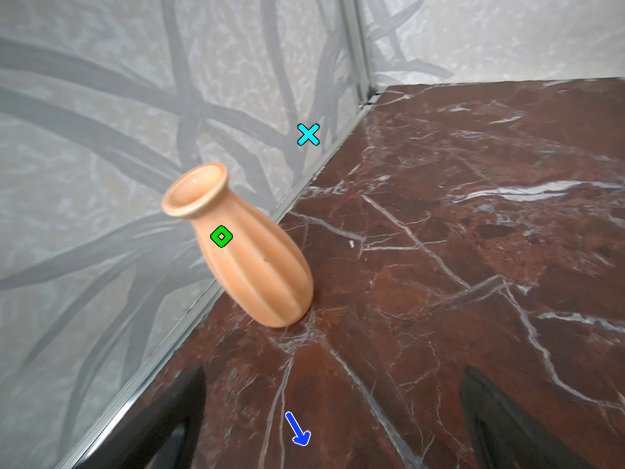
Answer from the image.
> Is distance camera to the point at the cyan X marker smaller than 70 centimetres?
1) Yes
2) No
1
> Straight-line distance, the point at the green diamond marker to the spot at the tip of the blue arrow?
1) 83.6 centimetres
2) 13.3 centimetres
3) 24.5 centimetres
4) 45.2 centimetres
2
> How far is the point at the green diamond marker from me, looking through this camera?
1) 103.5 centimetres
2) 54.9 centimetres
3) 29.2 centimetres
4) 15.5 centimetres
4
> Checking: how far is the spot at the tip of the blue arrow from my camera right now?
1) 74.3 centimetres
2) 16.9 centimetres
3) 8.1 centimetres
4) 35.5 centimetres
2
